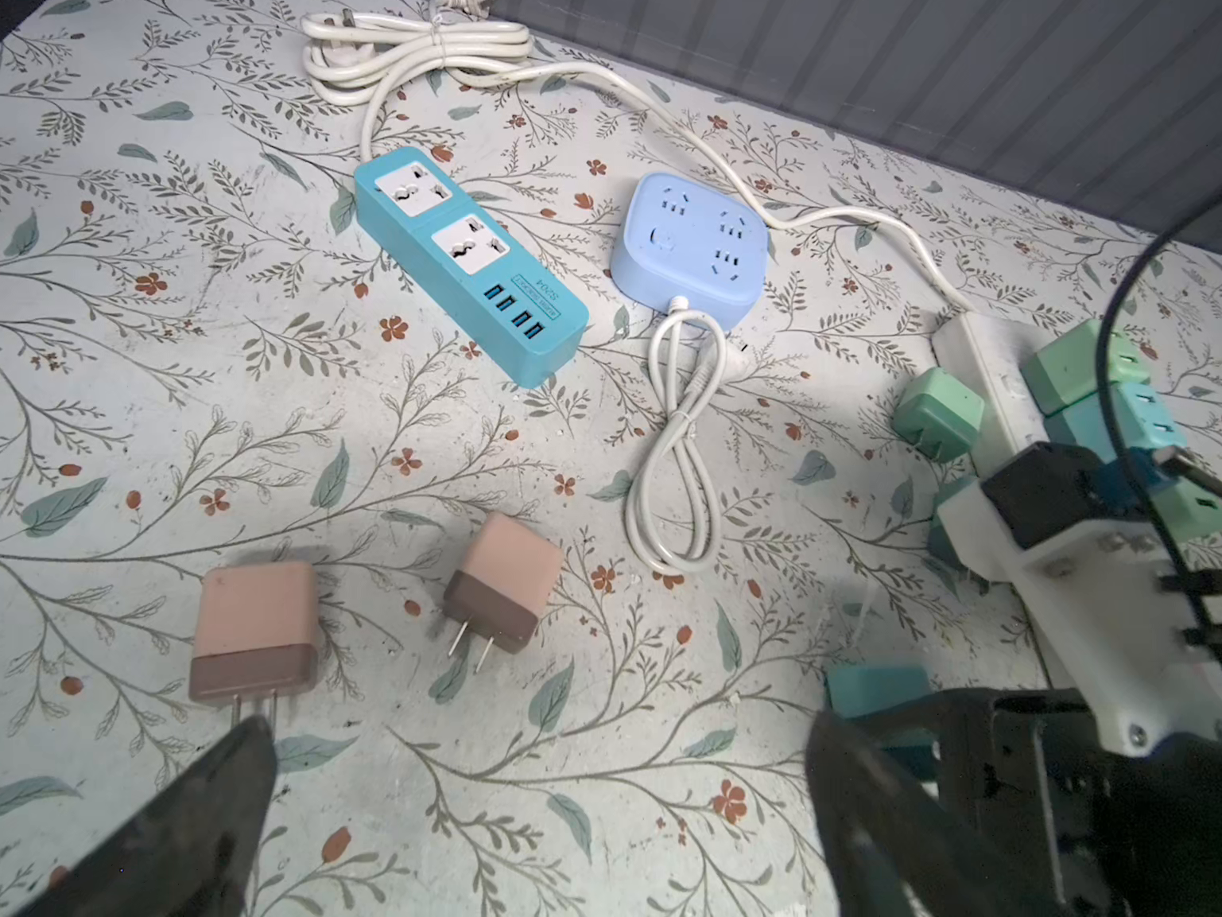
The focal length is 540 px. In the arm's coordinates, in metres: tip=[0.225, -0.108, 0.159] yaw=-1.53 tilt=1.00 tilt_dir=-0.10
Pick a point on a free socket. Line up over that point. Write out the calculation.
Free socket: pixel (473, 247)
Spot straight below the gripper: (458, 761)
Offset right in the picture ≈ -0.010 m, after correcting for the viewing angle (in raw pixels, the point is right of the landing spot)
Offset up in the picture ≈ 0.240 m
Picture right, in the arm's axes = (cos(yaw), sin(yaw)) = (cos(-1.53), sin(-1.53)) = (0.041, -0.999)
Picture up, in the arm's axes = (-sin(yaw), cos(yaw)) = (0.999, 0.041)
Move = offset right × picture right + offset up × picture up = -0.010 × (0.041, -0.999) + 0.240 × (0.999, 0.041) = (0.239, 0.020) m
Goal = tip + move = (0.225, -0.108) + (0.239, 0.020) = (0.464, -0.088) m
Distance to move = √(0.239² + 0.020²) = 0.240 m
Lined up to begin with (within 0.02 m)? 0.240 ≥ 0.02, so no
